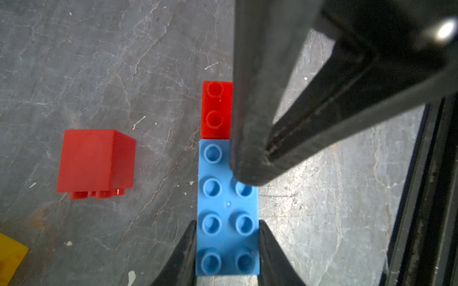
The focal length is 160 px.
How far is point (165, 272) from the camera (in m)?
0.06
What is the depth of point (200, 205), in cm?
8.0
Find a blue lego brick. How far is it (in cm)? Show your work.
Pixel: (228, 215)
Opposite edges: (197, 207), (258, 207)
Span in the image = 258 − 197 = 61 px
True span ≈ 3.0 cm
Depth = focal length × true span ÷ span in the image = 160 × 3.0 ÷ 61 = 7.9 cm
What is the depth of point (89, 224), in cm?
12.6
